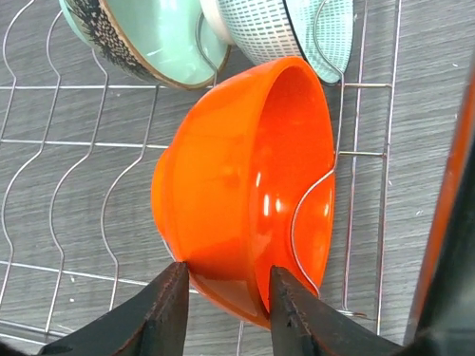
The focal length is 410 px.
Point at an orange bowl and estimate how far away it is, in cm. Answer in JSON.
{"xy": [249, 154], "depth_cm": 12.4}
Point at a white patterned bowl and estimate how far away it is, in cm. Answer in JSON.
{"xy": [265, 23], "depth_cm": 17.7}
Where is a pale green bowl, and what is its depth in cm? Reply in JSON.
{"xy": [140, 29], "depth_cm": 24.5}
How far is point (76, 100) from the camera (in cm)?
33.5
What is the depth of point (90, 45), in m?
0.214
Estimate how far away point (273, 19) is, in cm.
17.3
